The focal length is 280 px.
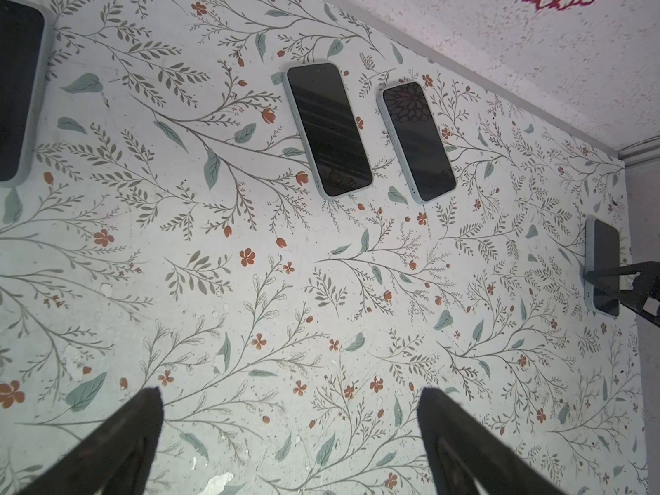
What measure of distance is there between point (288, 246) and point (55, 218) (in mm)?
208

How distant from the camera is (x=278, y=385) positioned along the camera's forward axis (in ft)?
0.899

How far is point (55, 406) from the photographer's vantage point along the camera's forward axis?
190 millimetres

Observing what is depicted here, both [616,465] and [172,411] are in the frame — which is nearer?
[172,411]

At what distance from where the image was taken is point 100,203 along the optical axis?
21.9 centimetres

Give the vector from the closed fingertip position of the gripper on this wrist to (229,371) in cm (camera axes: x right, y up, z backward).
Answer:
(-8.3, -6.0, -16.1)

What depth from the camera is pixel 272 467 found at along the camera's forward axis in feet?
0.861

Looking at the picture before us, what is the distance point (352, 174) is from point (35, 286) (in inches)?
12.48

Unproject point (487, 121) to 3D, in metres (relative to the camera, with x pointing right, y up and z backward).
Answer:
(0.242, 0.186, -0.475)

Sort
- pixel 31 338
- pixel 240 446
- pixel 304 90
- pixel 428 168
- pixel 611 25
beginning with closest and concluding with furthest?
pixel 31 338 < pixel 240 446 < pixel 304 90 < pixel 428 168 < pixel 611 25

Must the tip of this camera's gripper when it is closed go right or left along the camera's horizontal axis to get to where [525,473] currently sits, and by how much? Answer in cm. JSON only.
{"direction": "right", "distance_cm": 5.7}

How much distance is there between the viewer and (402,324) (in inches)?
13.85

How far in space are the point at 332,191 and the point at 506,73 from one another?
413 millimetres

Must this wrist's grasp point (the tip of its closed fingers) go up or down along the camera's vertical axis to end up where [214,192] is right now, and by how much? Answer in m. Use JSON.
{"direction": "up", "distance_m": 0.102}

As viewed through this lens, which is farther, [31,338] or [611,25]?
[611,25]

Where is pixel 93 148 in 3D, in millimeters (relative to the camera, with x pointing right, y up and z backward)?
(-214, 84, -222)

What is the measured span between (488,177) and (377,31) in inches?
10.14

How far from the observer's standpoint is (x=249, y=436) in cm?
25.6

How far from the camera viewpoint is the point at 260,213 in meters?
0.287

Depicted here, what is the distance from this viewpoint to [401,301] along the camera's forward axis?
1.168 feet

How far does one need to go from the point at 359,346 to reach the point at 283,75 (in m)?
0.304

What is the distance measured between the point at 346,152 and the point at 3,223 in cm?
32.6

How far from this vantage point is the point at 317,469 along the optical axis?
11.11 inches

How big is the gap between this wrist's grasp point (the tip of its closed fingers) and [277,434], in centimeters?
21.6

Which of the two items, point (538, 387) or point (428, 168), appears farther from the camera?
point (538, 387)

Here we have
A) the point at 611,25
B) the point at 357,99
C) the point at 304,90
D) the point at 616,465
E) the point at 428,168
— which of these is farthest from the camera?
the point at 616,465

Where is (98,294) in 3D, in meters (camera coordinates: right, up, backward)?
(-0.199, -0.038, -0.212)
